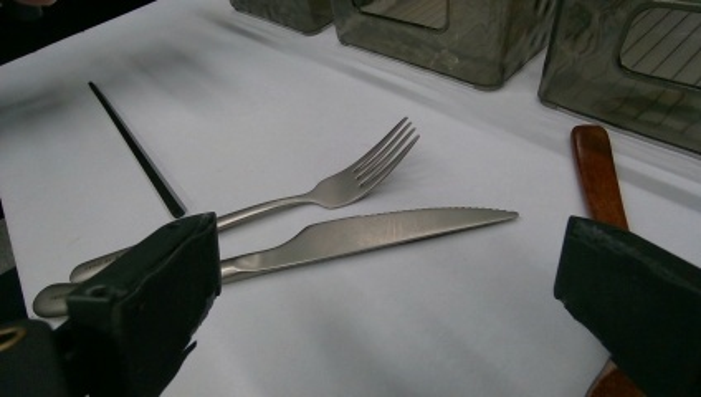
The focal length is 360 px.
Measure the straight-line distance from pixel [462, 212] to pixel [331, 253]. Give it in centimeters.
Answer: 6.2 cm.
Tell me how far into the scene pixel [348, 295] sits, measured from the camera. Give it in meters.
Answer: 0.153 m.
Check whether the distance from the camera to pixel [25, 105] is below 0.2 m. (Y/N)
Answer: N.
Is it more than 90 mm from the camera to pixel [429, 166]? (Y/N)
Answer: Y.
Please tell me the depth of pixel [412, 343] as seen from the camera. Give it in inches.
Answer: 5.3 in.
